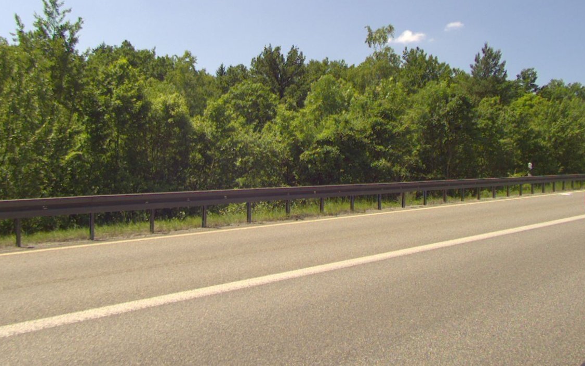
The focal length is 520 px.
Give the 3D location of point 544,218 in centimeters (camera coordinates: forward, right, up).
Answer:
(1372, 630, -85)

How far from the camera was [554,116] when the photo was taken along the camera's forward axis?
4488 cm

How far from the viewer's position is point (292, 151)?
2228 cm

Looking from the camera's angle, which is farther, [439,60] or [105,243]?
[439,60]

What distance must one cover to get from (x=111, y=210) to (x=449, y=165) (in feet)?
93.8

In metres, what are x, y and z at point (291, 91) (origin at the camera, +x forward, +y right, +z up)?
(53.72, -0.21, 9.19)

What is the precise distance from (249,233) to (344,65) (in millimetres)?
58657

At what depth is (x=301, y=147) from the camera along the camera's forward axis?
895 inches

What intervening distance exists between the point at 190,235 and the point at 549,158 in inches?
1656

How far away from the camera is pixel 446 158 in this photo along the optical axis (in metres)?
35.0

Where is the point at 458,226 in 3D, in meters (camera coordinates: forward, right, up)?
(11.85, 3.63, -0.92)

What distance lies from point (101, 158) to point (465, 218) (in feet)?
39.8

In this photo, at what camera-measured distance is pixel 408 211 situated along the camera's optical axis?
586 inches

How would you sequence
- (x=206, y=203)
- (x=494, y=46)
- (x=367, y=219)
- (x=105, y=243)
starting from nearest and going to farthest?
(x=105, y=243) < (x=206, y=203) < (x=367, y=219) < (x=494, y=46)

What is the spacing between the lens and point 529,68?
83.0 meters

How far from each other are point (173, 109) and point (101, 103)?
3076mm

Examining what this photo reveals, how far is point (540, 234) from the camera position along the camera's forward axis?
1085 cm

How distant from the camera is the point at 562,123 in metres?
43.6

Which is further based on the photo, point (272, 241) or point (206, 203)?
point (206, 203)

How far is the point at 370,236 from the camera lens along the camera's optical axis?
33.1ft

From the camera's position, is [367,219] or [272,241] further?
[367,219]

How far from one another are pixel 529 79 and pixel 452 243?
8143 cm

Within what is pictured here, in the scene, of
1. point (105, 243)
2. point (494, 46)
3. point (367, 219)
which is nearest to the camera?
point (105, 243)
